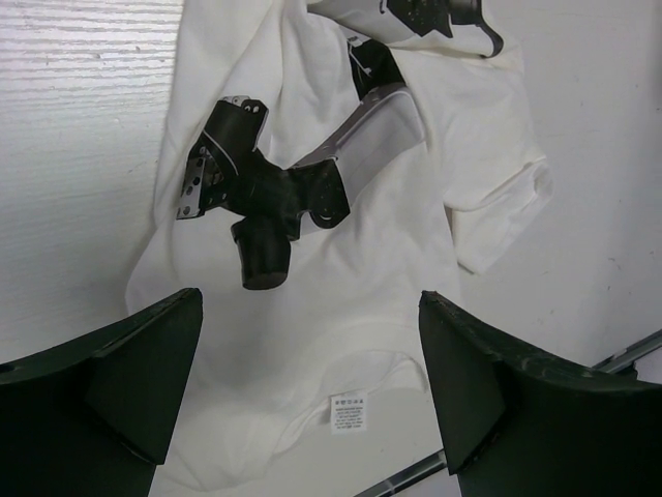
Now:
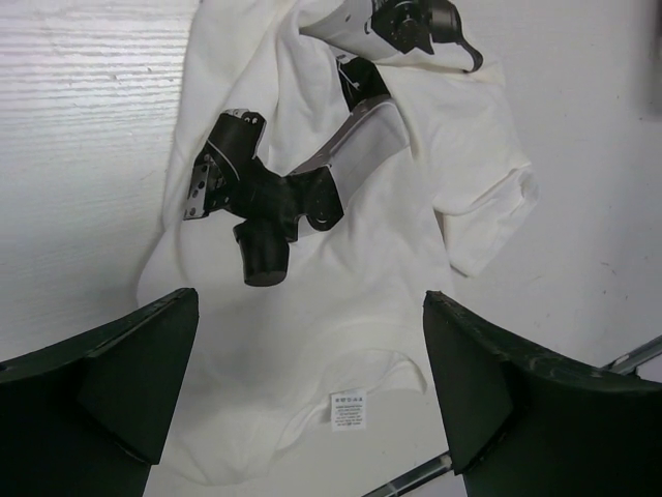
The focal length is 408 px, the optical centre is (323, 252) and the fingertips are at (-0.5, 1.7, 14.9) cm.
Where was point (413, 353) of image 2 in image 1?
[415, 353]
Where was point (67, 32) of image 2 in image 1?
[42, 3]
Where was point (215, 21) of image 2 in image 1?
out of view
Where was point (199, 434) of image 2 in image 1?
[191, 438]
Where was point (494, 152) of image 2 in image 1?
[509, 145]
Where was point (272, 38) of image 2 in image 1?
[277, 16]
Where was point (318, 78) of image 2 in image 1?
[326, 62]
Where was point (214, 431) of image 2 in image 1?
[208, 435]
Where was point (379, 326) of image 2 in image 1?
[382, 327]
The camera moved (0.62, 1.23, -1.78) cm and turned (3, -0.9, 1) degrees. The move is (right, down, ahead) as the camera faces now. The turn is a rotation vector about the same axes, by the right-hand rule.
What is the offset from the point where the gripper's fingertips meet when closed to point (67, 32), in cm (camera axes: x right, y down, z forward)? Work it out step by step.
Same point in image 1: (42, 3)
Lens distortion: small, but the shift is too small to rely on once the turn is undone
Depth: about 20.3 cm
Right of the camera: about -12.9 cm
Down from the camera: about -11.1 cm
Offset = (right, down, depth) - fingertips = (-12.9, -11.1, 20.3) - (-0.5, 1.7, 14.9) = (-12.4, -12.8, 5.4) cm
Would the fingertips close on that exact spot? no
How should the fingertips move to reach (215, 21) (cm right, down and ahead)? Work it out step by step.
Same point in image 1: out of view, so can't triangulate
Depth: about 21.8 cm
Right of the camera: about -5.8 cm
Down from the camera: about -12.5 cm
Offset = (right, down, depth) - fingertips = (-5.8, -12.5, 21.8) - (-0.5, 1.7, 14.9) = (-5.3, -14.2, 6.9) cm
Would the fingertips close on that exact spot? no
